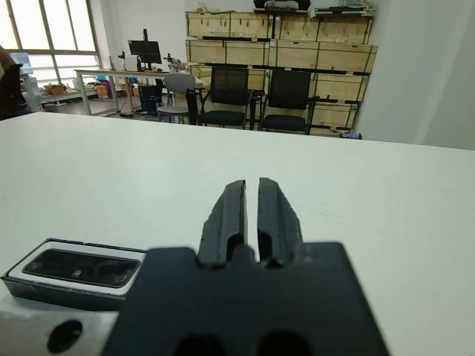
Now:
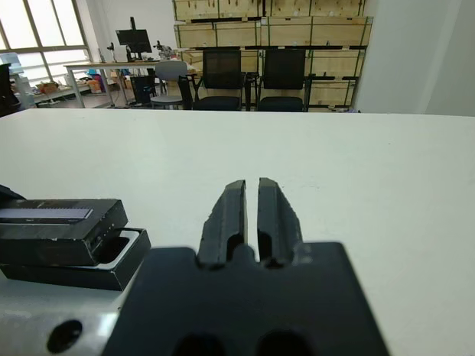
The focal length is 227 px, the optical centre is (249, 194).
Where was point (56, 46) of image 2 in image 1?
[68, 50]
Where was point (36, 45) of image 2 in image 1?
[48, 47]
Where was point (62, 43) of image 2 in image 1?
[74, 47]
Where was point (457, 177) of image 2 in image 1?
[461, 213]
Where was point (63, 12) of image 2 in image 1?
[78, 18]
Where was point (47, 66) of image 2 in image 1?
[57, 69]
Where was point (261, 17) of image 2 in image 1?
[270, 39]
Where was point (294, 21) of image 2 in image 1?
[302, 44]
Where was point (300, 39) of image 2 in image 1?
[306, 62]
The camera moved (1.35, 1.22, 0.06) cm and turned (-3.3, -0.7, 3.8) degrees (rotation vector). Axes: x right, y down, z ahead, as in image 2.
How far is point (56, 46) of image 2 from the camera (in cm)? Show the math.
Same point in image 1: (68, 50)
Lens distortion: too large to triangulate
Estimated depth ≈ 362.2 cm
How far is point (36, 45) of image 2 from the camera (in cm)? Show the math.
Same point in image 1: (48, 47)
Lens distortion: too large to triangulate
Estimated depth ≈ 333.6 cm
